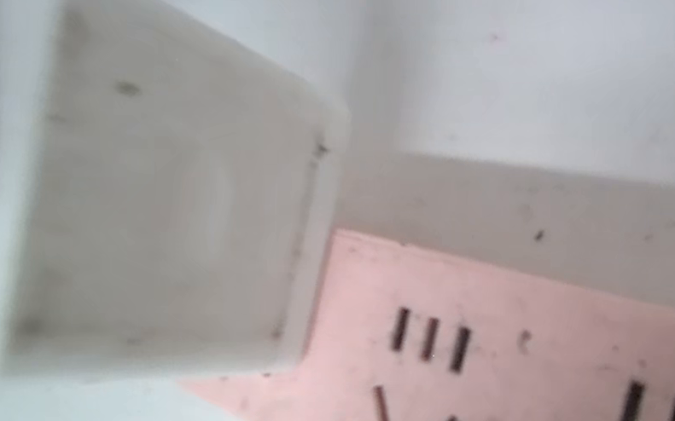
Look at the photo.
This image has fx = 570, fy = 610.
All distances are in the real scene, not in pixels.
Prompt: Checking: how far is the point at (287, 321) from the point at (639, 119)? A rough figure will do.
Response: Roughly 8 cm

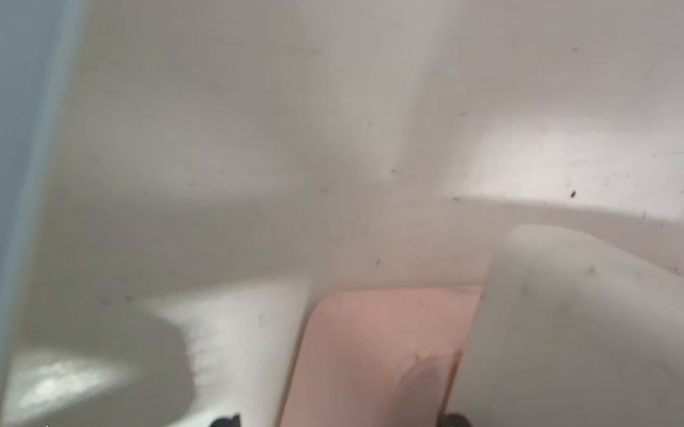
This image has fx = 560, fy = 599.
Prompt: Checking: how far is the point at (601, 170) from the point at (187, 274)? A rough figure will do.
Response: Roughly 14 cm

